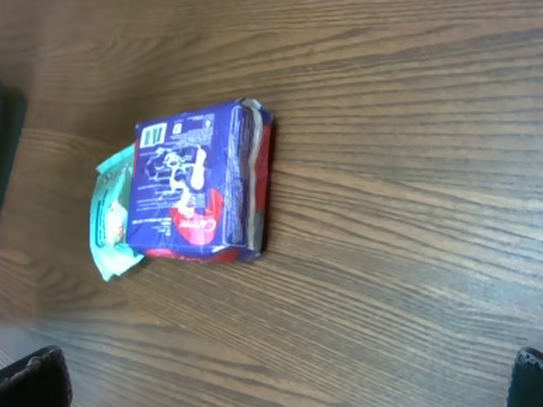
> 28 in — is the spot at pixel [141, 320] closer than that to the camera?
Yes
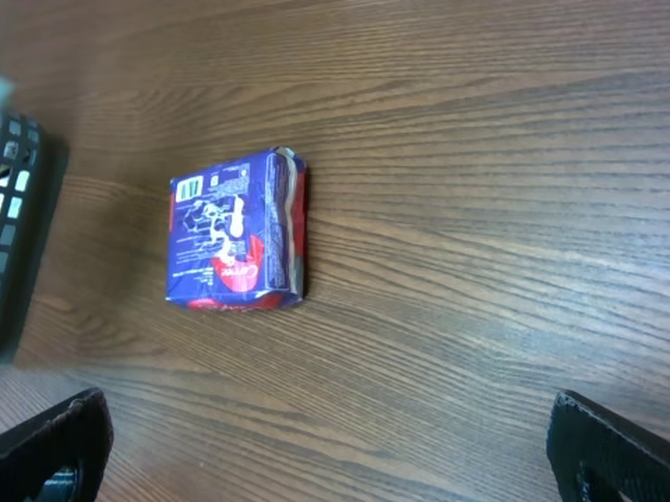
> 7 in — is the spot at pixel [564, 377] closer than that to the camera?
No
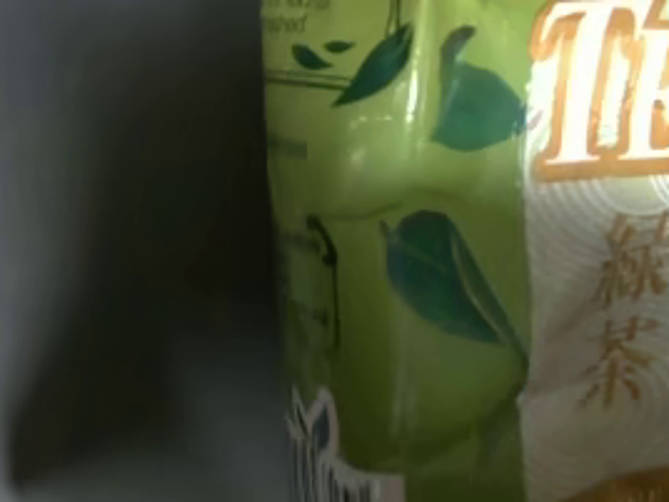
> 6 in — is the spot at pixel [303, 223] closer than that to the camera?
Yes
